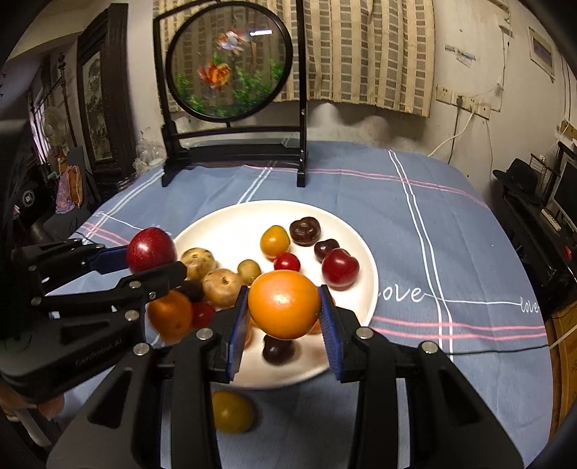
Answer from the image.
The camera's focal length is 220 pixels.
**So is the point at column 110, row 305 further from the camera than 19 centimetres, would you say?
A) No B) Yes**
A)

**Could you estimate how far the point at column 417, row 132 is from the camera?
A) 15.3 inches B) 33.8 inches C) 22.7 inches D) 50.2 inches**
B)

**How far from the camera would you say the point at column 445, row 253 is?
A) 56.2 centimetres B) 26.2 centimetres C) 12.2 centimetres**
B)

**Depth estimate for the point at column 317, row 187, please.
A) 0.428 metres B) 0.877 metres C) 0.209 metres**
A)

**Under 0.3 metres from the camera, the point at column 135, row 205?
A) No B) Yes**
A)

